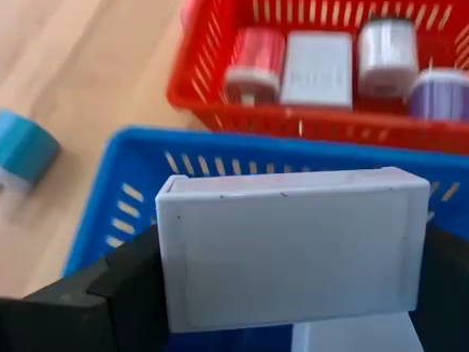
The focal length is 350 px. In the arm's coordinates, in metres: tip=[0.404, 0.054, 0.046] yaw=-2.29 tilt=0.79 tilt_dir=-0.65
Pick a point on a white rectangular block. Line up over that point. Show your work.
White rectangular block: pixel (293, 248)
Where the gripper would land: (289, 224)
Error right in the image ≈ 0.000 m
Error up in the image ≈ -0.013 m
Image right, in the arm's axes = (cos(yaw), sin(yaw)) = (cos(-2.29), sin(-2.29)) = (-0.659, -0.752)
Image up, in the arm's axes = (-sin(yaw), cos(yaw)) = (0.752, -0.659)
Move = error right × image right + error up × image up = 0.000 × (-0.659, -0.752) + (-0.013) × (0.752, -0.659) = (-0.010, 0.009) m
Goal = tip + move = (0.404, 0.054) + (-0.010, 0.009) = (0.394, 0.063) m
Length of the move = √((-0.010)² + 0.009²) = 0.013 m
Lined up before moving (within 0.02 m)? 0.013 < 0.02, so yes
